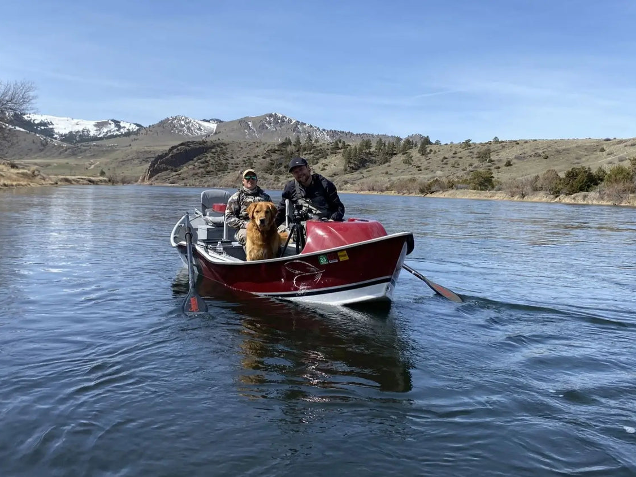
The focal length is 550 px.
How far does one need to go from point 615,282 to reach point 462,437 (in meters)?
8.51

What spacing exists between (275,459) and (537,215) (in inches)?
1269

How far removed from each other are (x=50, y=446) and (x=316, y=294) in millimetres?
5117

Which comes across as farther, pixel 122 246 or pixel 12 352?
pixel 122 246

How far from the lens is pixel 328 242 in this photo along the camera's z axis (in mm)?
8213

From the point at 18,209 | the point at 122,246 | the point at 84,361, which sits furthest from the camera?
the point at 18,209

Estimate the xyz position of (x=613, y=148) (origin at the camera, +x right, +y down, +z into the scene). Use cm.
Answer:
(4118, -1258, 7753)

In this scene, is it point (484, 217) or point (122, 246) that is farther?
point (484, 217)

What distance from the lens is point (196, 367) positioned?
18.9 ft

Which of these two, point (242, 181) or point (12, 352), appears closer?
point (12, 352)

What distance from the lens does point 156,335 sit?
6.86 m

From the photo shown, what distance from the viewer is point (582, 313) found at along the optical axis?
8477 mm

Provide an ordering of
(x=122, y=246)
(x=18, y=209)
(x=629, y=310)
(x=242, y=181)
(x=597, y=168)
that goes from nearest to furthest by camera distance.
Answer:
(x=629, y=310) → (x=242, y=181) → (x=122, y=246) → (x=18, y=209) → (x=597, y=168)

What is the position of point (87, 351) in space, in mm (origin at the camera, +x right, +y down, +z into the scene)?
(-2542, 1243, 6065)

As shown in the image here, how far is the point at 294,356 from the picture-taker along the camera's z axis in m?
6.24

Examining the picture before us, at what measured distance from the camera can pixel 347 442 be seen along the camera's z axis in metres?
4.19

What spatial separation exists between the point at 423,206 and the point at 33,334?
35671 millimetres

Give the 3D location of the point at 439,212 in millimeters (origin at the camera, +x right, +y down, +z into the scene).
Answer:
(7360, -1557, 33542)

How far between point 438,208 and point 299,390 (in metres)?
34.0

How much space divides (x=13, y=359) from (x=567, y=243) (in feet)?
54.9

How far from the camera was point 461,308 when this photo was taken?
8812 millimetres

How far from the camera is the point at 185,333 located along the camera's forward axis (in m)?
7.05

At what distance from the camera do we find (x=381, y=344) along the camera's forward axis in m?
6.79
